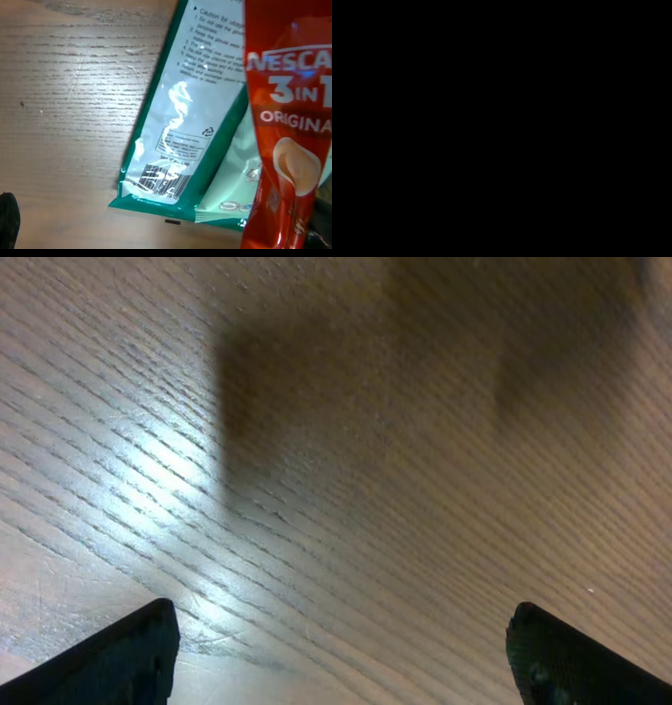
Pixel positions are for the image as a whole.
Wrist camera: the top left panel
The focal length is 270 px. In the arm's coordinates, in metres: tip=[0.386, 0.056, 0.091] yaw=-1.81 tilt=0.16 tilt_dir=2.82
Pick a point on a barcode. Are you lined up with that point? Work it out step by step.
Barcode: at (163, 178)
Spot straight below the gripper: (150, 87)
Offset right in the image ≈ 0.010 m
Offset up in the image ≈ -0.081 m
Image right, in the arm's axes = (cos(yaw), sin(yaw)) = (cos(-1.81), sin(-1.81)) = (-0.237, -0.972)
Image up, in the arm's axes = (-sin(yaw), cos(yaw)) = (0.972, -0.237)
Move = offset right × image right + offset up × image up = 0.010 × (-0.237, -0.972) + (-0.081) × (0.972, -0.237) = (-0.081, 0.009) m
Goal = tip + move = (0.386, 0.056) + (-0.081, 0.009) = (0.305, 0.065) m
Length of the move = √((-0.081)² + 0.009²) = 0.081 m
Lined up (within 0.02 m)? 0.081 ≥ 0.02, so no
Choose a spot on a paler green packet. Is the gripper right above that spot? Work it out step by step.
Paler green packet: at (238, 171)
Spot straight below the gripper: (150, 87)
Offset right in the image ≈ 0.058 m
Offset up in the image ≈ -0.048 m
Image right, in the arm's axes = (cos(yaw), sin(yaw)) = (cos(-1.81), sin(-1.81)) = (-0.237, -0.972)
Image up, in the arm's axes = (-sin(yaw), cos(yaw)) = (0.972, -0.237)
Move = offset right × image right + offset up × image up = 0.058 × (-0.237, -0.972) + (-0.048) × (0.972, -0.237) = (-0.060, -0.045) m
Goal = tip + move = (0.386, 0.056) + (-0.060, -0.045) = (0.326, 0.011) m
Length of the move = √((-0.060)² + (-0.045)²) = 0.075 m
Lined up (within 0.02 m)? 0.075 ≥ 0.02, so no
